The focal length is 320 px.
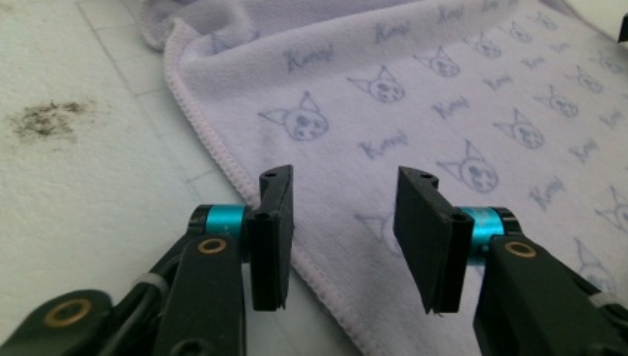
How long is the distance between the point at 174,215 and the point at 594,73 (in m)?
0.31

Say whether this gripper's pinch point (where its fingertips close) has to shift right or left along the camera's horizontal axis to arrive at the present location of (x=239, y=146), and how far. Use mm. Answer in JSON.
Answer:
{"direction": "left", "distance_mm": 36}

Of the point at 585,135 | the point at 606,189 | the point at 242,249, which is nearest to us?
the point at 242,249

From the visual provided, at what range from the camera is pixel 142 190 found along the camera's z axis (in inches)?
4.24

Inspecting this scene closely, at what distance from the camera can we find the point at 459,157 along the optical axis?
15.1 cm

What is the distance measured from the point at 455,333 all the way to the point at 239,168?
82 millimetres

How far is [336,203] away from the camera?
0.351 ft

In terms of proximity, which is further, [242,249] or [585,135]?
[585,135]

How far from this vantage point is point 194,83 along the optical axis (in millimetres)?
124

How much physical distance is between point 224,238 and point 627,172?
0.745 ft

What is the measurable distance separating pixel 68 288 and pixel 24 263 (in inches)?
0.57

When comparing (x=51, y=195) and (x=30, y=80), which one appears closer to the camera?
(x=51, y=195)

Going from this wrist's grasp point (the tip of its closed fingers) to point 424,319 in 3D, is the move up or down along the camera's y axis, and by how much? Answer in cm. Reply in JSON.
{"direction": "down", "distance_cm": 3.3}

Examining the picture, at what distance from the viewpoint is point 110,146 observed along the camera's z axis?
0.11 metres

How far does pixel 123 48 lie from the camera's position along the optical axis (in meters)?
0.14

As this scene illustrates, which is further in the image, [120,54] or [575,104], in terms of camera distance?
[575,104]

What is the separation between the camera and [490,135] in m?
0.17

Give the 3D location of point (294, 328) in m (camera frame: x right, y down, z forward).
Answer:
(-0.006, 0.044, 0.095)

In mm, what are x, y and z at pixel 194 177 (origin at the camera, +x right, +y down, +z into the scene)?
(-43, 0, 115)

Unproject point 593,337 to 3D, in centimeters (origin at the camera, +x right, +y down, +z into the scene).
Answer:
(4.2, 2.4, 4.8)

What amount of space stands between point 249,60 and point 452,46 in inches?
5.84

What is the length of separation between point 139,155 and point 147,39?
0.07 meters

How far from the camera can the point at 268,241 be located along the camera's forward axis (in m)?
0.07

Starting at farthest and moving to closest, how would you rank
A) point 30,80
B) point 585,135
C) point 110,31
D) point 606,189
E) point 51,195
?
point 585,135 → point 606,189 → point 110,31 → point 30,80 → point 51,195

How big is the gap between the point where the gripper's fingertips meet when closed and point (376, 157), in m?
0.03

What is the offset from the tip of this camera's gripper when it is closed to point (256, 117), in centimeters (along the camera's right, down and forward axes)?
(-3.2, -3.1, 1.3)

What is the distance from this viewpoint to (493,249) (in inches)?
2.65
